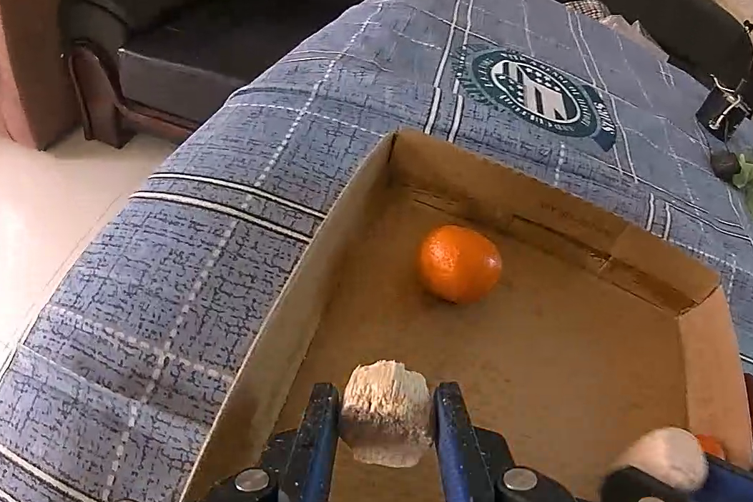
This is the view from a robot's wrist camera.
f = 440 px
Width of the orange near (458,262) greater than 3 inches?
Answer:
no
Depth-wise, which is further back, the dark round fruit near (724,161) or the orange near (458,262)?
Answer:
dark round fruit
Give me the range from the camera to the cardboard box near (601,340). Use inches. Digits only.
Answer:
7.8
